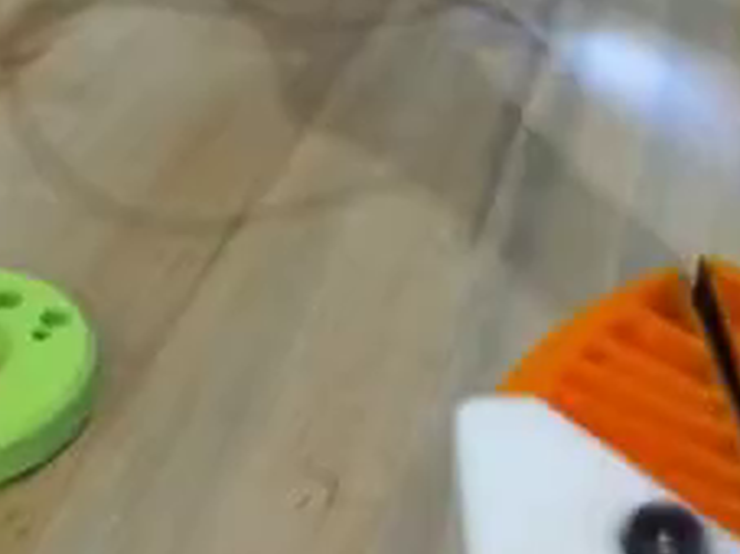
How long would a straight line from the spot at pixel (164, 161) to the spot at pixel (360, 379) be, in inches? approx 5.9 inches
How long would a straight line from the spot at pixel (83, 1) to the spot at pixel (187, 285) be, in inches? approx 9.2 inches
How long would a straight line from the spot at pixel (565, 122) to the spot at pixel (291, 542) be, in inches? approx 10.7 inches
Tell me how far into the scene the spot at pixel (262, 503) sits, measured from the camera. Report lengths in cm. About 36.0 centimeters.
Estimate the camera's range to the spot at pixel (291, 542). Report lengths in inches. It's roughly 13.7 inches from the lens.
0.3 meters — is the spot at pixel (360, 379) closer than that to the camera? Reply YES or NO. NO.
